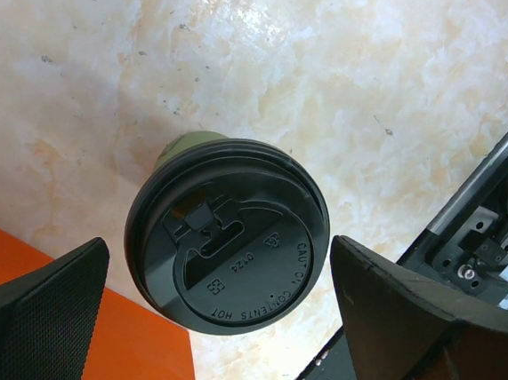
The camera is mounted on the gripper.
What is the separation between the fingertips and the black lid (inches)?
0.3
